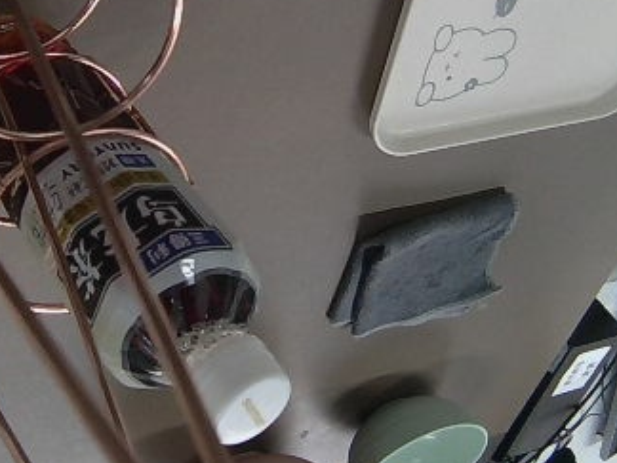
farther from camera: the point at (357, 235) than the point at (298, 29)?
Yes

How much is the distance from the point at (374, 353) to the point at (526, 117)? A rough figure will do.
Just about 25 centimetres.

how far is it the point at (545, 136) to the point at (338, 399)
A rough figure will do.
Estimated: 29 centimetres.

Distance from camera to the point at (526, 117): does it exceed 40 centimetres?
Yes

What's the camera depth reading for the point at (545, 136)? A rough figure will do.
65 centimetres.

